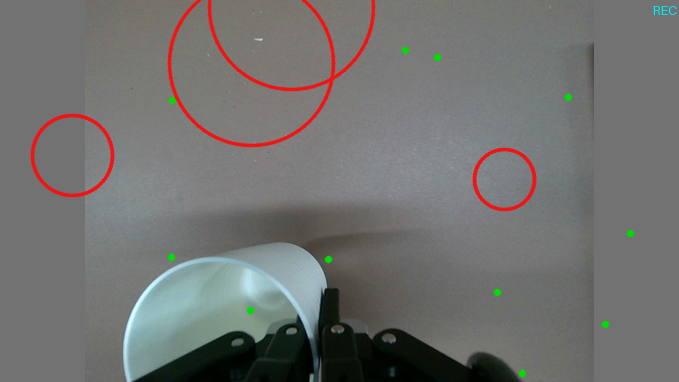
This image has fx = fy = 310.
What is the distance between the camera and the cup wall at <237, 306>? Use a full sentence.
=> From the look of it, the cup wall at <237, 306> is 184mm from the camera.
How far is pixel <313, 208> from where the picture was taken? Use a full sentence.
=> The camera is separated from pixel <313, 208> by 218mm.
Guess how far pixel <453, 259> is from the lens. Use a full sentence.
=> The estimated depth of pixel <453, 259> from the camera is 209mm.
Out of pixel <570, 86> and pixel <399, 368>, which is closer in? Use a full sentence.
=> Of pixel <570, 86> and pixel <399, 368>, nearest the camera position is pixel <399, 368>.
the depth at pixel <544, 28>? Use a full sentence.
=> The estimated depth of pixel <544, 28> from the camera is 206mm.
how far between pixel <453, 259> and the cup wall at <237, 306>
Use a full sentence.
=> The distance of pixel <453, 259> from the cup wall at <237, 306> is about 143mm.
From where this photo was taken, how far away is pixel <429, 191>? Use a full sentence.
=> Pixel <429, 191> appears at a camera distance of 211mm.
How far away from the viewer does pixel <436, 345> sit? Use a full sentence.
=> The picture puts pixel <436, 345> at a depth of 210mm.
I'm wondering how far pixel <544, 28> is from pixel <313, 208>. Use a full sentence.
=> Going straight from pixel <313, 208> to pixel <544, 28> covers 199mm.
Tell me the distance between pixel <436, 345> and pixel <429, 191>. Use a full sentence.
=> The distance from pixel <436, 345> to pixel <429, 191> is 107mm.
